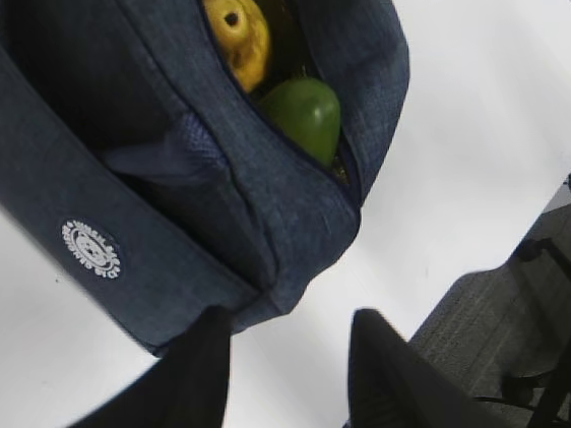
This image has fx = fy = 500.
Q: checking depth order, point <430, 427> or point <541, 296> nearer the camera?
A: Point <430, 427>.
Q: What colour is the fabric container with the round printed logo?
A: Dark navy blue
Q: the depth at the spot at <234, 24>? No need to be exact.
A: Roughly 0.21 m.
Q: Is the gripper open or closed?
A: The gripper is open, with a gap between its two fingers.
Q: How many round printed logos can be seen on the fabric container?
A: One
